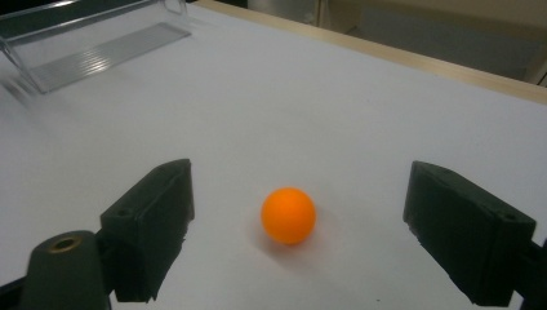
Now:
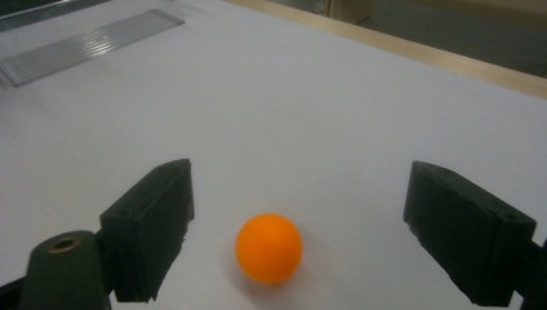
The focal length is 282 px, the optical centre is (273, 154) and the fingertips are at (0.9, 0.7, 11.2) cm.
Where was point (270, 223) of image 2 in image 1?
[288, 195]
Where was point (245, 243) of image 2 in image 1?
[269, 210]
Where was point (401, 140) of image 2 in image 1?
[397, 138]
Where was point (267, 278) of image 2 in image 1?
[287, 237]
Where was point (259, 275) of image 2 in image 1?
[280, 235]
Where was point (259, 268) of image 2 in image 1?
[281, 229]
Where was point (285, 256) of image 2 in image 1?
[302, 221]
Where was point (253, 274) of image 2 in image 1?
[275, 234]
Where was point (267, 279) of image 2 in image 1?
[287, 239]
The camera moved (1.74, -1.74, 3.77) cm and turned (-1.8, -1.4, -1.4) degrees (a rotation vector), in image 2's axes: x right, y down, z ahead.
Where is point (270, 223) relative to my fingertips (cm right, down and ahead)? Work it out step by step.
In image 1: (288, 195)
Lens distortion: small
Without the rotation = (288, 195) rotated by (1.8, 1.4, 1.4) degrees = (294, 186)
Parallax in y = 186 - 223 = -37 px
Pixels from centre = 186 - 154 = 32 px
Depth = (focal length * move down - pixels from centre * move ahead) / parallax = (282 * (-1.74) - 32 * 3.77) / (-37) = (-490.68 - 120.64) / (-37) = -611.32 / (-37) = 16.5 cm
Right of the camera = (x - centre x) * depth / focal length = (270 - 273) * 16.5 / 282 = -0.2 cm
Down from the camera = (y - centre y) * depth / focal length = (223 - 154) * 16.5 / 282 = 4.0 cm
Offset = (right, down, depth) - fingertips = (-0.2, 4.0, 16.5) - (0.9, 0.7, 11.2) = (-1.1, 3.3, 5.3) cm
Between the fingers? no
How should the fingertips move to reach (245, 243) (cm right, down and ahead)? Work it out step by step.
In image 1: (269, 210)
Lens distortion: small
Without the rotation = (269, 210) rotated by (1.8, 1.4, 1.4) degrees = (275, 201)
Parallax in y = 201 - 243 = -42 px
Pixels from centre = 201 - 154 = 47 px
Depth = (focal length * move down - pixels from centre * move ahead) / parallax = (282 * (-1.74) - 47 * 3.77) / (-42) = (-490.68 - 177.19) / (-42) = -667.87 / (-42) = 15.9 cm
Right of the camera = (x - centre x) * depth / focal length = (245 - 273) * 15.9 / 282 = -1.6 cm
Down from the camera = (y - centre y) * depth / focal length = (243 - 154) * 15.9 / 282 = 5.0 cm
Offset = (right, down, depth) - fingertips = (-1.6, 5.0, 15.9) - (0.9, 0.7, 11.2) = (-2.5, 4.3, 4.7) cm
Between the fingers? no
